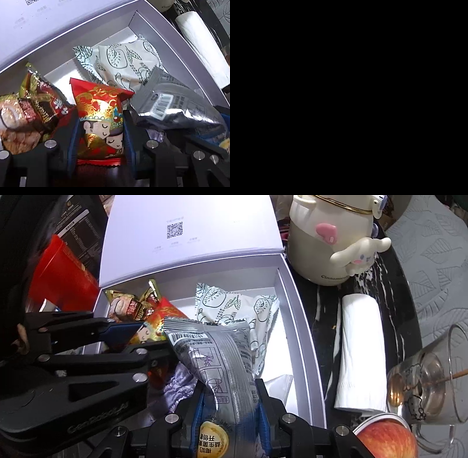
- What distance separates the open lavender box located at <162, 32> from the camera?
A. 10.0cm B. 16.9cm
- B
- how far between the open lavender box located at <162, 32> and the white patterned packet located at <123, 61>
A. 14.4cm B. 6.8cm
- B
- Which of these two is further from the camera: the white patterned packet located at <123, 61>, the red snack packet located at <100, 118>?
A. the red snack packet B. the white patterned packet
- B
